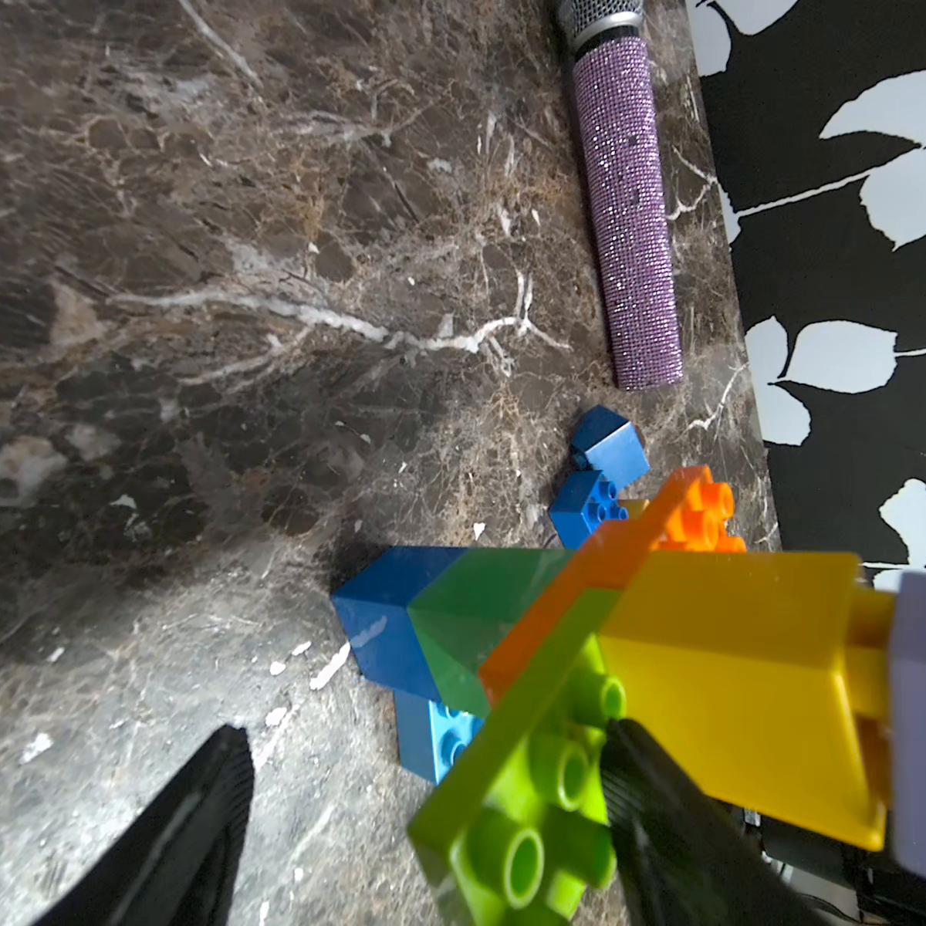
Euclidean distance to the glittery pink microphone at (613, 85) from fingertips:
32.9 cm
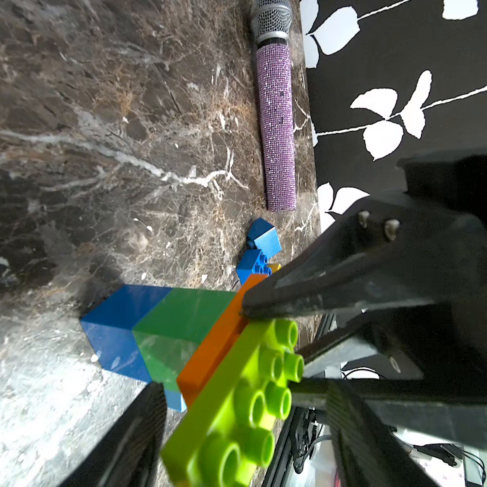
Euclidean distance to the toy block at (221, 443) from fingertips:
2.8 cm
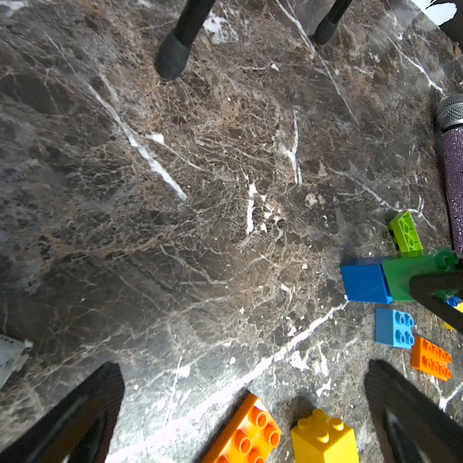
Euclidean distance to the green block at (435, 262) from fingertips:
17.4 cm
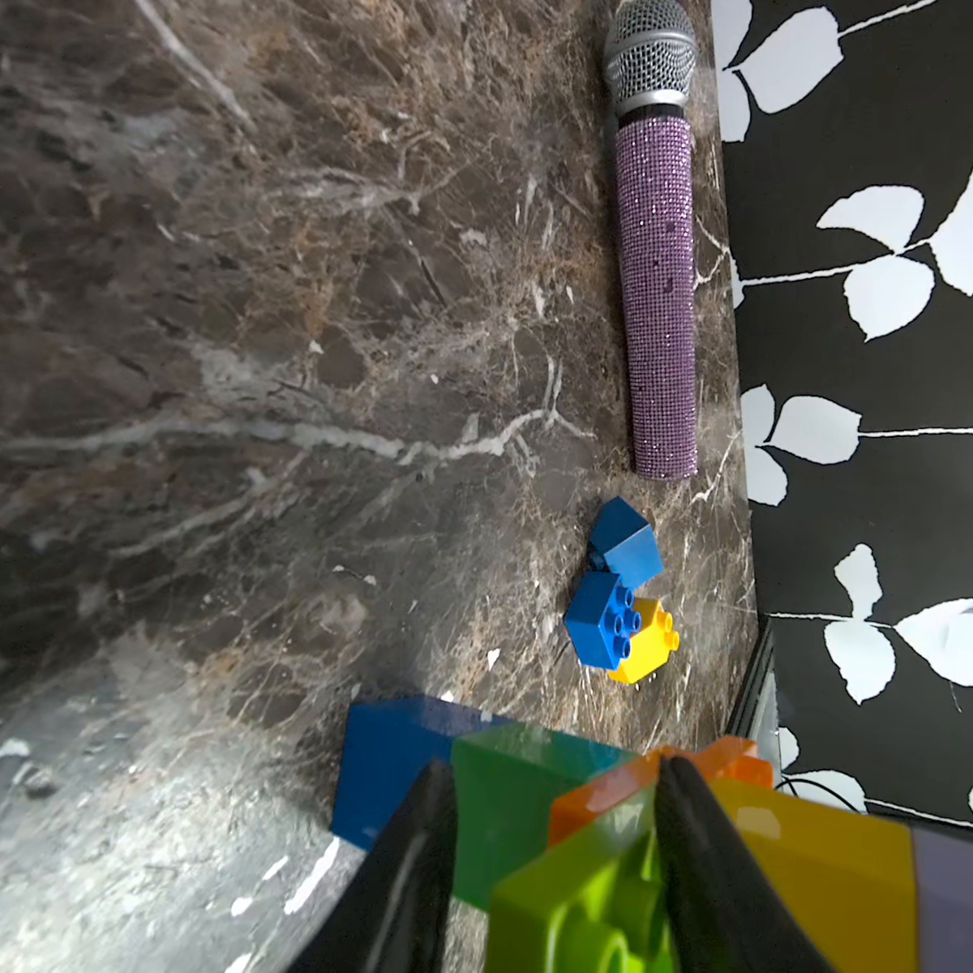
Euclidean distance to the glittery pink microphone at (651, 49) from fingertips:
31.5 cm
